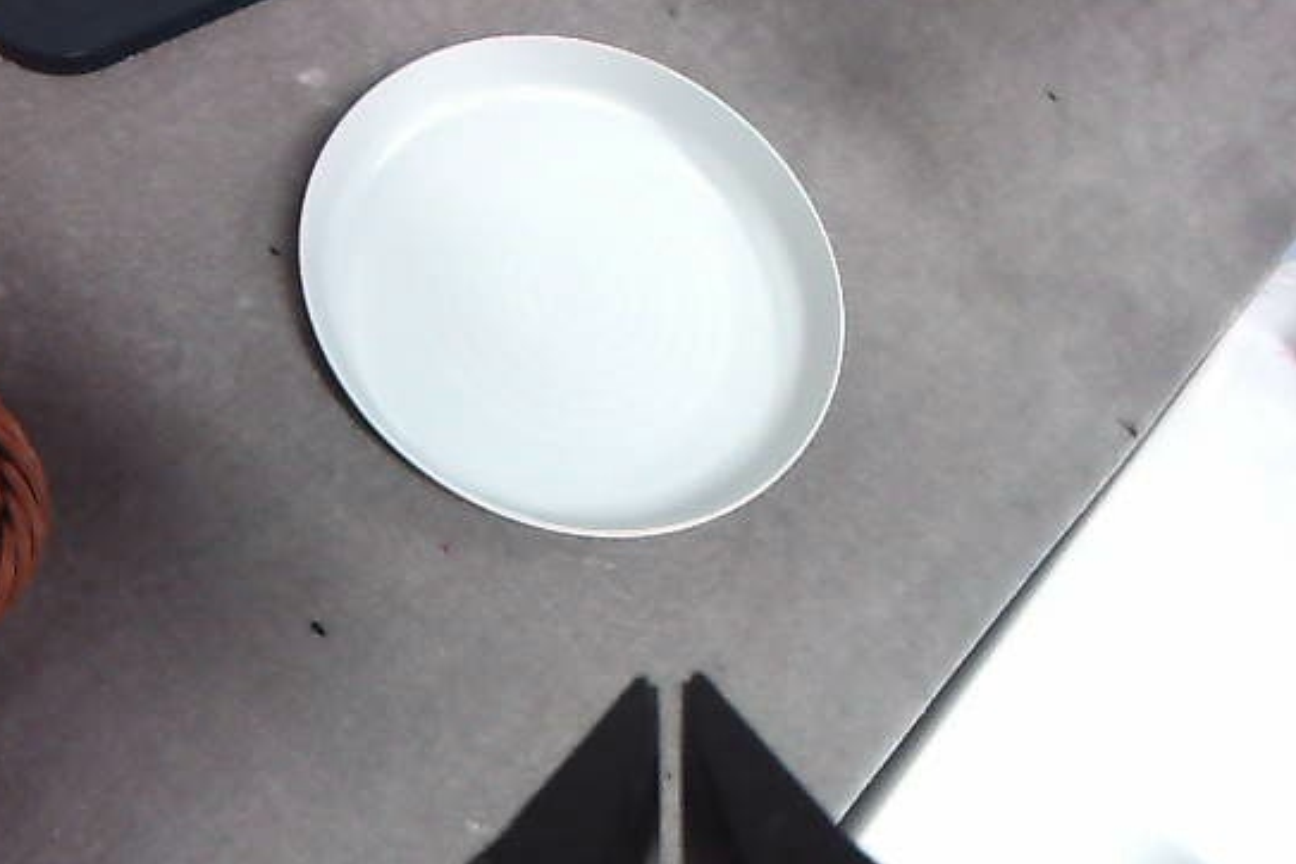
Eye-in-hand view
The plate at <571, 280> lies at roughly 0.37 meters from the camera.
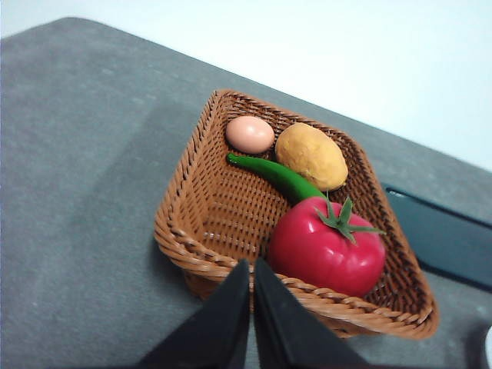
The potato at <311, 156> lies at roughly 0.37 meters from the camera.
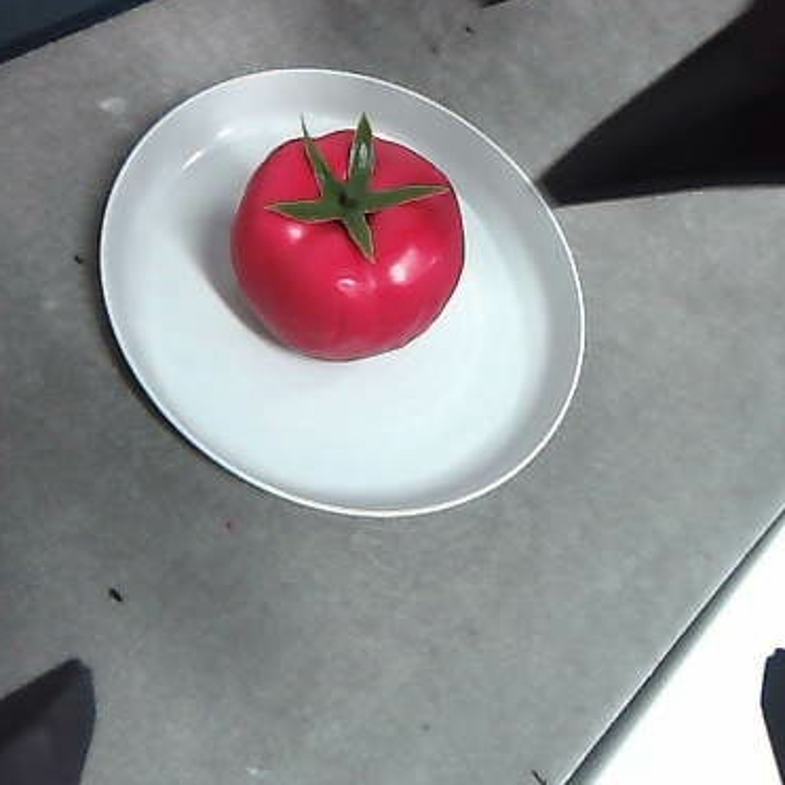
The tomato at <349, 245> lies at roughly 0.31 meters from the camera.
